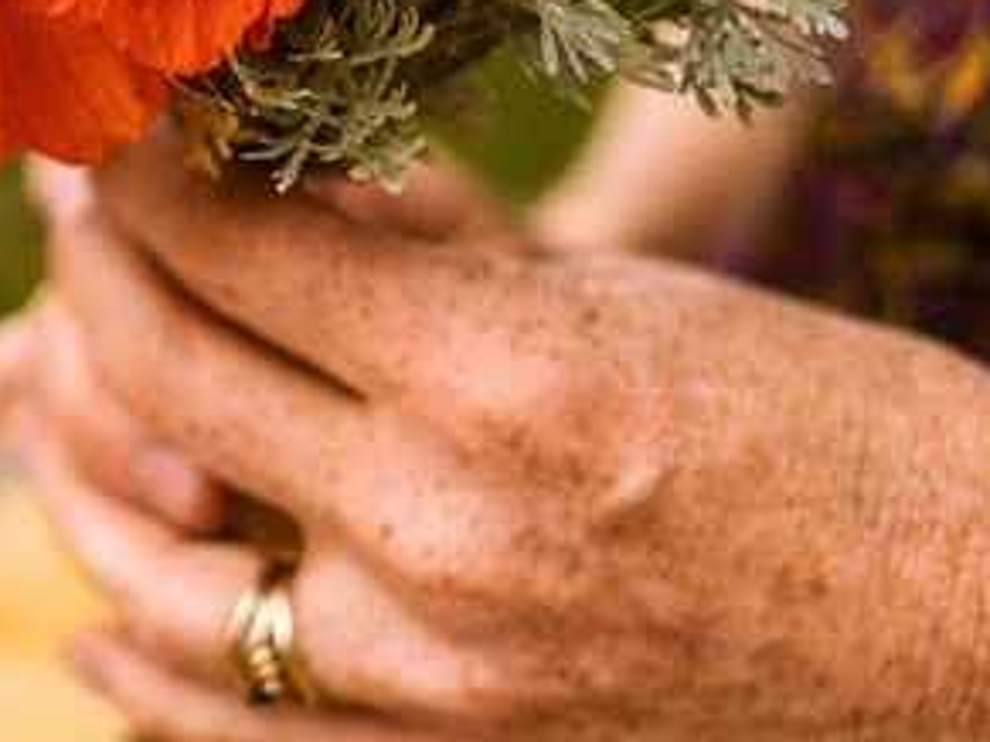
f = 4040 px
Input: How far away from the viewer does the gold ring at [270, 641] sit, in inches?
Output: ~22.2 inches
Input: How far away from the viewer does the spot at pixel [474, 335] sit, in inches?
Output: ~20.8 inches
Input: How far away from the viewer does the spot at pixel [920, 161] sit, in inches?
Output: ~24.7 inches
